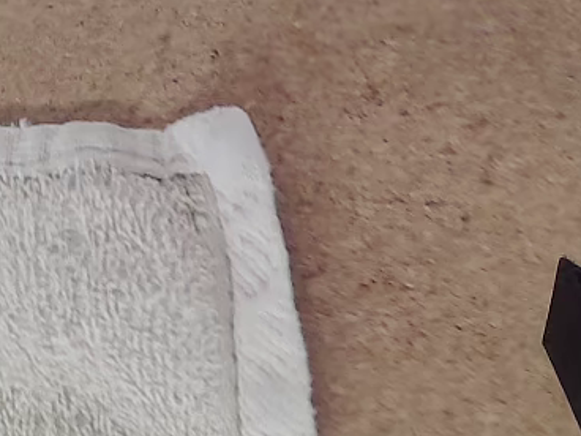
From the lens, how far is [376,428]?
153mm

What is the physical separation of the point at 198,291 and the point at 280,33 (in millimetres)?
50

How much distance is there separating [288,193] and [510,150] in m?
0.04

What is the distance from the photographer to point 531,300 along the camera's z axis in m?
0.15

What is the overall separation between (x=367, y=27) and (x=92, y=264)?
0.07m

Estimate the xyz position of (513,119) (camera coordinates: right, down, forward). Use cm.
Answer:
(4.1, -1.8, 15.5)

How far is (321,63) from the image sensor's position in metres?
0.16

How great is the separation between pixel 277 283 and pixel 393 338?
2.3 centimetres

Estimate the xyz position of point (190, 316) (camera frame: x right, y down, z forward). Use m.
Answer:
(-0.018, 0.018, 0.158)

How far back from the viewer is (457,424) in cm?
15.2

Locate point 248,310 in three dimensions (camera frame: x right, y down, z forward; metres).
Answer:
(-0.007, 0.017, 0.157)

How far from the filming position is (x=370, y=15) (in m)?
0.16

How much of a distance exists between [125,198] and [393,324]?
0.06 metres

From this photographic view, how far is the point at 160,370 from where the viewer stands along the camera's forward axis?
0.16m

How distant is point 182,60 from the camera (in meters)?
0.16

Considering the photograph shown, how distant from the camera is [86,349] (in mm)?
159

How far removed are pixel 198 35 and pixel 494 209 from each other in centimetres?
6.4

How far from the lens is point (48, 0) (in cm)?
16.7
